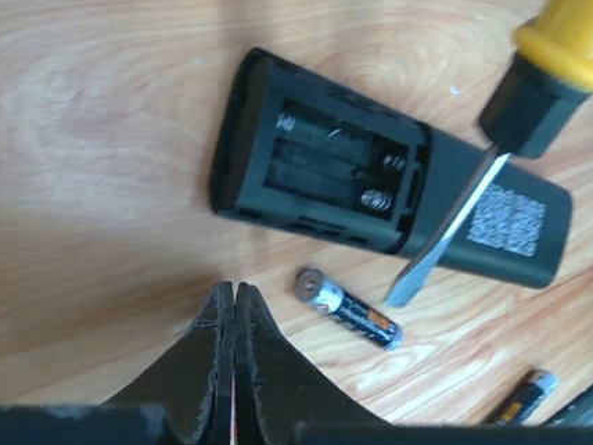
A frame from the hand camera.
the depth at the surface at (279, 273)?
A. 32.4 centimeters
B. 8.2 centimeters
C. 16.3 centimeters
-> C. 16.3 centimeters
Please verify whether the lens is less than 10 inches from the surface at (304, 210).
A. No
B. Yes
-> B. Yes
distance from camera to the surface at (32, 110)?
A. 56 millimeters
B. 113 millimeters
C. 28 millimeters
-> B. 113 millimeters
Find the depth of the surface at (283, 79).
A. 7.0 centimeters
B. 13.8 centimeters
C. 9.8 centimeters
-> B. 13.8 centimeters
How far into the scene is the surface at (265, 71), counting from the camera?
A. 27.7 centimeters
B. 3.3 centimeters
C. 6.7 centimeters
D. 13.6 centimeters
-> D. 13.6 centimeters
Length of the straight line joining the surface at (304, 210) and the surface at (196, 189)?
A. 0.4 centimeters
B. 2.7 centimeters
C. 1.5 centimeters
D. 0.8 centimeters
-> B. 2.7 centimeters
